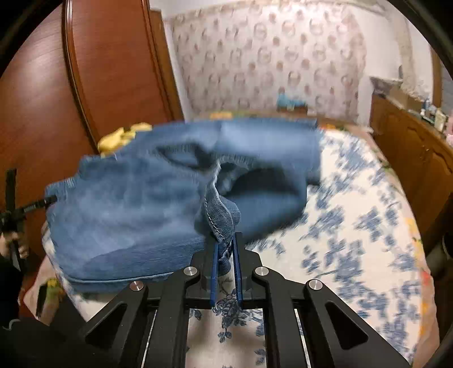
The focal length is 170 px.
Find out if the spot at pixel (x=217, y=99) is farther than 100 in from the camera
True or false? False.
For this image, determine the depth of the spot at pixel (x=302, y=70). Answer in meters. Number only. 1.403
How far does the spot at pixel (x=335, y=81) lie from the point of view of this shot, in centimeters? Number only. 132.4
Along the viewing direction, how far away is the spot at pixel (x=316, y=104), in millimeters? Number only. 1588
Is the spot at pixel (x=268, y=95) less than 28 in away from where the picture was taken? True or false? False.
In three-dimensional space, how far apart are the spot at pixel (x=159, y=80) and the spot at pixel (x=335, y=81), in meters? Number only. 1.762
